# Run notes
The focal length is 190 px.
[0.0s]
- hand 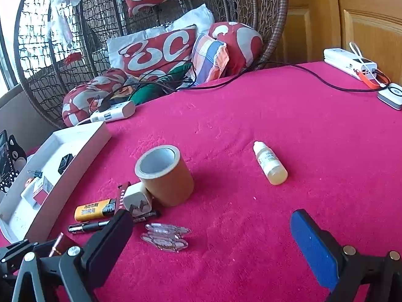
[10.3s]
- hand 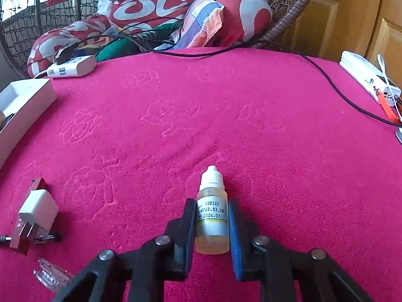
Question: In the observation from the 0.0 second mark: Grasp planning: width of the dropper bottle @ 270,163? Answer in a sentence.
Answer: To grasp the dropper bottle @ 270,163, the gripper must open about 0.8 inches.

